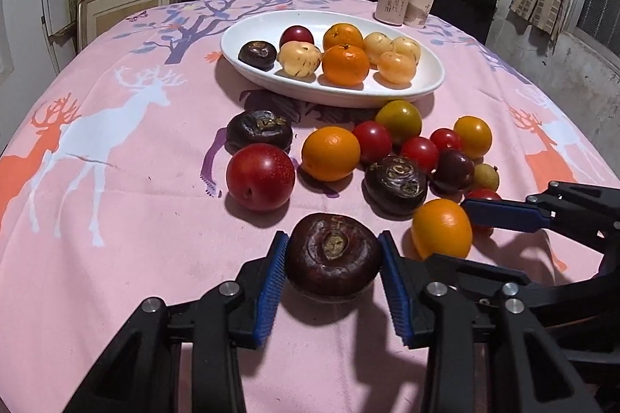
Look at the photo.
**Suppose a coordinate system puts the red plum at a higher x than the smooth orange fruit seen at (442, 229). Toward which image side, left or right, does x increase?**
left

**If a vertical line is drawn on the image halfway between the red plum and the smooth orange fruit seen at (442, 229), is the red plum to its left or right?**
left

